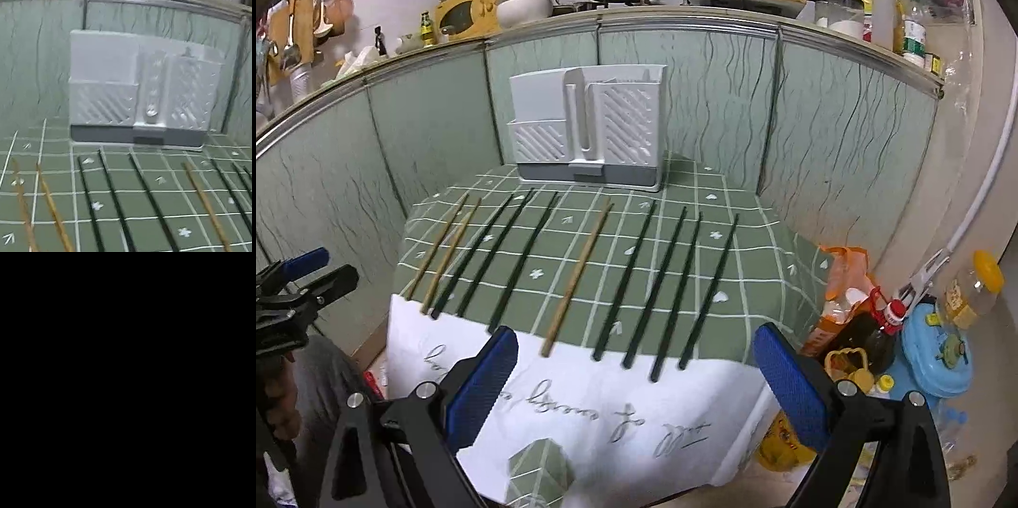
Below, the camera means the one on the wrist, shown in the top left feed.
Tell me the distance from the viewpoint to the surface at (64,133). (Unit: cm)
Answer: I'd say 47.4cm.
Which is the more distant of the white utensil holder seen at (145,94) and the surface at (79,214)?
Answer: The white utensil holder seen at (145,94) is the farther one.
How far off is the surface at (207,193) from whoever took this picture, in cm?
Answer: About 36.0cm.
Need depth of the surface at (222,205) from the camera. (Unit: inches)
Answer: That's 13.4in.
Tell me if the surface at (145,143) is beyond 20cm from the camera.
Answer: yes
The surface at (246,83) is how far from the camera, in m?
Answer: That's 0.757m.
